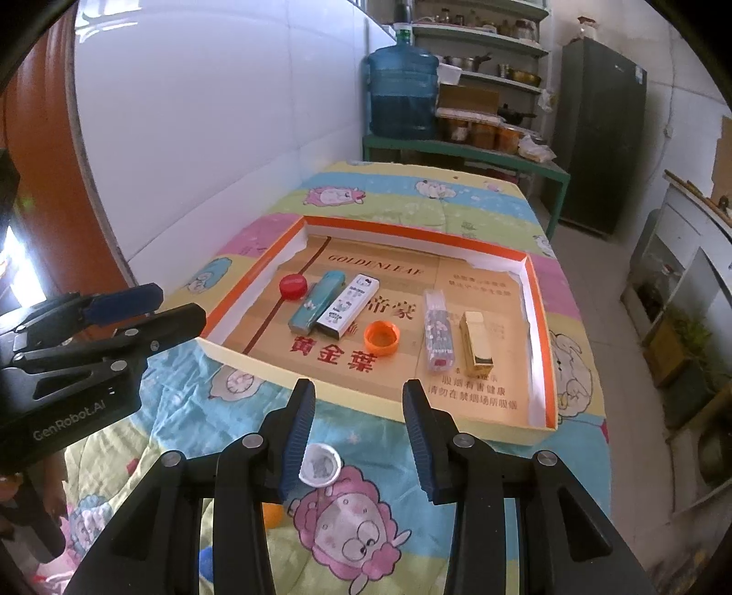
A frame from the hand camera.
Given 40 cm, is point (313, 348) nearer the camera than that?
yes

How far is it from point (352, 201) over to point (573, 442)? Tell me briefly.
Approximately 47.6 cm.

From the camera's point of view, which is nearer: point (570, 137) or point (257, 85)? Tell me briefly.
Point (257, 85), it seems.

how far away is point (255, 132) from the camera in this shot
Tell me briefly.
Around 38.6 cm.

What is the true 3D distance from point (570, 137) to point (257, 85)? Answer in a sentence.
It's about 195.3 cm.

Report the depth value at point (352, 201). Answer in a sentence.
That's 47.6 cm.

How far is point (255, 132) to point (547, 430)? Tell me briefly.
Just about 54.9 cm.

